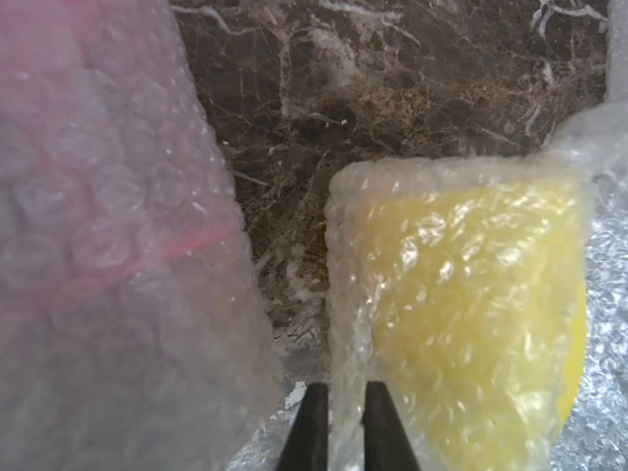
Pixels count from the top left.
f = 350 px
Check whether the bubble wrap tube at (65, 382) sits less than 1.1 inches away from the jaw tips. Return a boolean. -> false
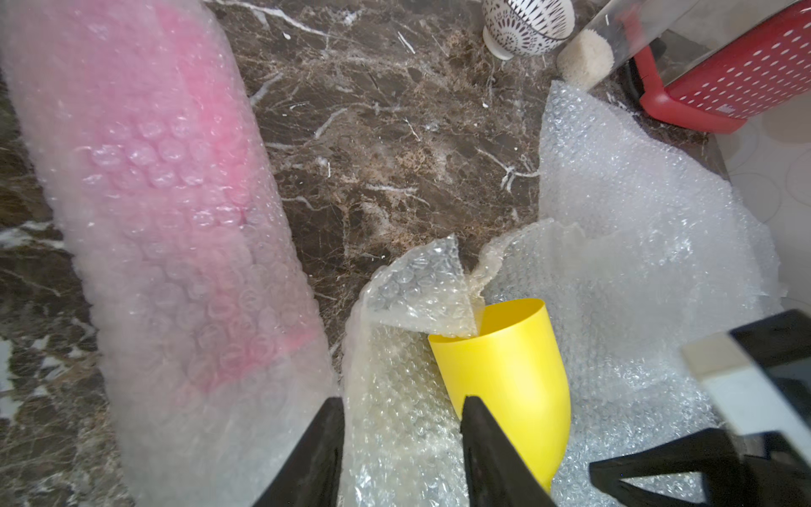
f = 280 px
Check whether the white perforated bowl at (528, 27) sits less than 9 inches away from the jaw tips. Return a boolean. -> false
